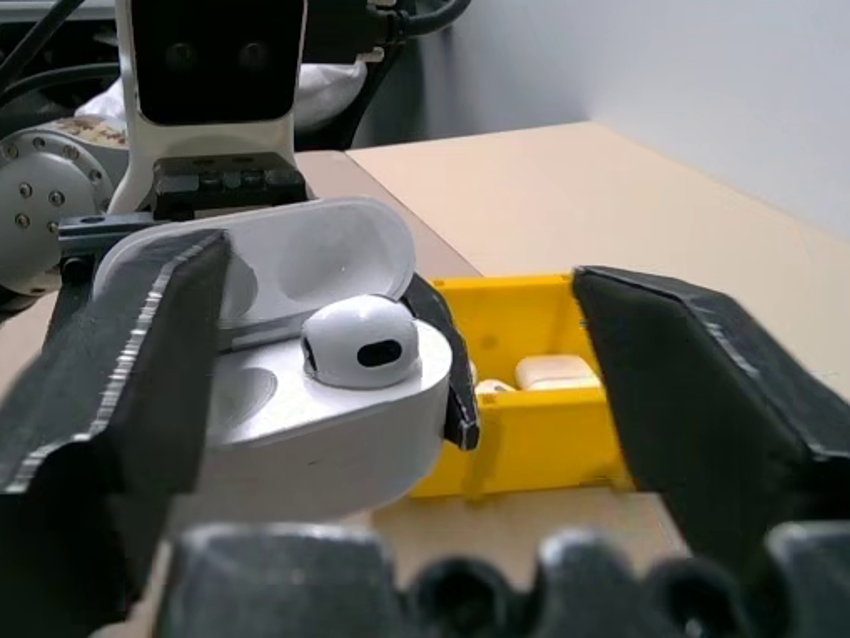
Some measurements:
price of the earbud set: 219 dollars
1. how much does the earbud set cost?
it costs 219 dollars.
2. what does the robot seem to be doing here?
handling wireless earbuds and their case
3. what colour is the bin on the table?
the bin is yellow.
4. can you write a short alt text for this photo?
a robot gripper holds up an open white case in front of another gripper's dark jaws, with a bin on the table behind.
